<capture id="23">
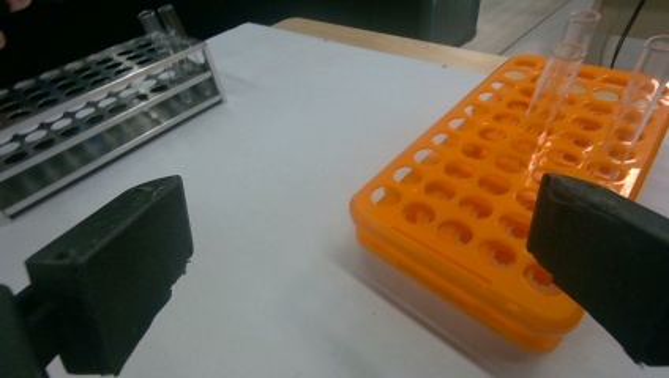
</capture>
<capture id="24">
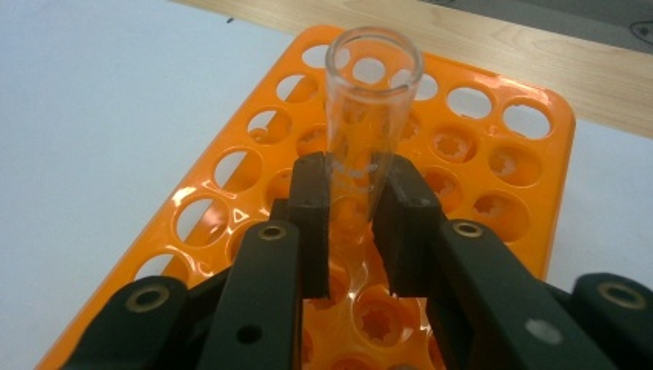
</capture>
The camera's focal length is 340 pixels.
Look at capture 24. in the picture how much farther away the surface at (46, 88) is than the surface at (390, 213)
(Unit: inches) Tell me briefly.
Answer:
That's about 5 inches.
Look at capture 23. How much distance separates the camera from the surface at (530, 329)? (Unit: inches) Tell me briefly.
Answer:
I'd say 6 inches.
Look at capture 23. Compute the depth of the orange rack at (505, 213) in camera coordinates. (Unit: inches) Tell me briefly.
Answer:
Approximately 7 inches.
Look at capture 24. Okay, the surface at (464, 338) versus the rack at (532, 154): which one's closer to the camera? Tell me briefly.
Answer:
The surface at (464, 338), I think.
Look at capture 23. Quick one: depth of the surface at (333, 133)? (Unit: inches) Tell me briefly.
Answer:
I'd estimate 13 inches.
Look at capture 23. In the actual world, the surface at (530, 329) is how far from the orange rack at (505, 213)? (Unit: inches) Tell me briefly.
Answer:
Somewhere around 2 inches.
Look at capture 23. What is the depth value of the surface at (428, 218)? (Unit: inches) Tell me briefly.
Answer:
About 8 inches from the camera.
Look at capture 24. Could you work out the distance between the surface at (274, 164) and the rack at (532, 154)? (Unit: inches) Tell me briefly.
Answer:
approx 4 inches
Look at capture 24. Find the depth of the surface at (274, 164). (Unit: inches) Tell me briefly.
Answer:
5 inches from the camera.
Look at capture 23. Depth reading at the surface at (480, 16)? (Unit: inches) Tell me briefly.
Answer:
Its depth is about 93 inches.
